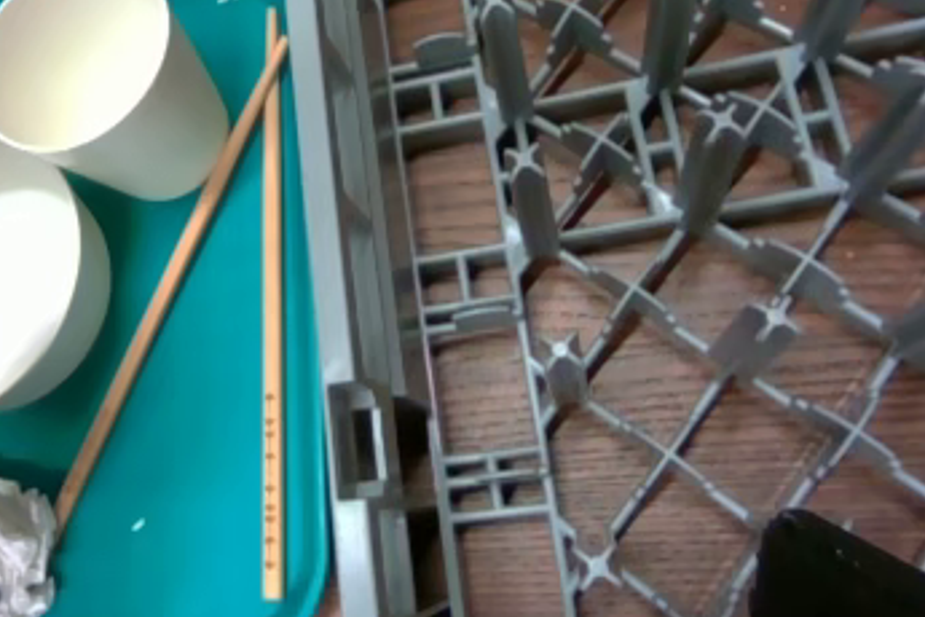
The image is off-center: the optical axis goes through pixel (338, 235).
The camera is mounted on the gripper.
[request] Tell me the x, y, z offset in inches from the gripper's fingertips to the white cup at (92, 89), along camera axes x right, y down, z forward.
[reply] (-3.8, -3.6, 9.8)
